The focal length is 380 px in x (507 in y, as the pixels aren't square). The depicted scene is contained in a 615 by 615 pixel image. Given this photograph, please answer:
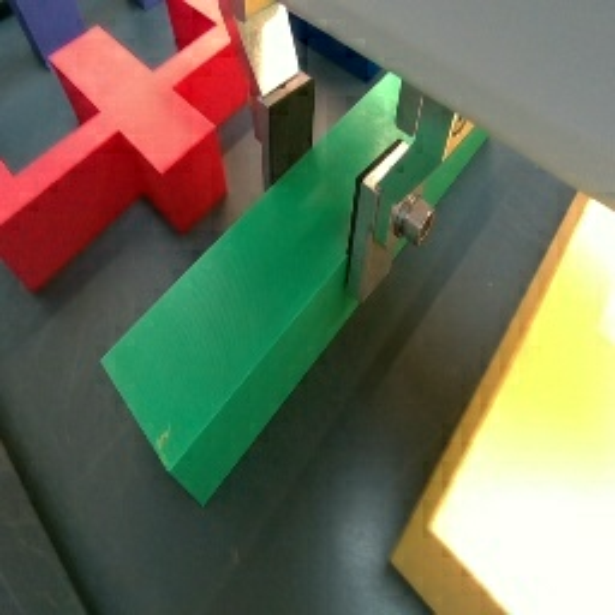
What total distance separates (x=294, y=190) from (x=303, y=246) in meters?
0.020

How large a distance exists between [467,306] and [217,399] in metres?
0.112

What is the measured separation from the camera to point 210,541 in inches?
5.01

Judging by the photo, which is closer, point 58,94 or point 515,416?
point 515,416

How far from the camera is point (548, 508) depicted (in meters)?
0.079

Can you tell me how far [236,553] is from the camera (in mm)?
126

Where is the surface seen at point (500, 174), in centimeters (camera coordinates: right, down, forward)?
(10.4, -5.3, 19.4)

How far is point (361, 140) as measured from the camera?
0.486 ft

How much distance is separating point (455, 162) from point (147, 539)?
0.581ft

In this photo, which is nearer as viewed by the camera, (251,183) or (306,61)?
(251,183)

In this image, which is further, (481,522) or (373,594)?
(373,594)

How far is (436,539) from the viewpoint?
0.257 feet

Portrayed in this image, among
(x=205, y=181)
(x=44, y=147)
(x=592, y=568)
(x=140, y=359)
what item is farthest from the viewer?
(x=44, y=147)

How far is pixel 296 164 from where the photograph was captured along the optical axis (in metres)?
0.144

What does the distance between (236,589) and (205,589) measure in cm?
1.0

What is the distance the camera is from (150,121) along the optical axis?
0.171 m

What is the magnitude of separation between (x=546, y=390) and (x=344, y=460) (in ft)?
0.228

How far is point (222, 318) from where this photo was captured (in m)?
0.117

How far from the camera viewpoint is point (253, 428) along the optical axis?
0.131 m

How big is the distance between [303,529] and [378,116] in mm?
123

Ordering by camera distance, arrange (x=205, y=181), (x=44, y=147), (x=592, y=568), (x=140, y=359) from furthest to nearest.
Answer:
(x=44, y=147), (x=205, y=181), (x=140, y=359), (x=592, y=568)

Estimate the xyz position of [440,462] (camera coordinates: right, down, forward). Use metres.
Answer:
(0.049, 0.040, 0.130)

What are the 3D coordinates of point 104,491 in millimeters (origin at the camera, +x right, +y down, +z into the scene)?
(-71, 49, 135)
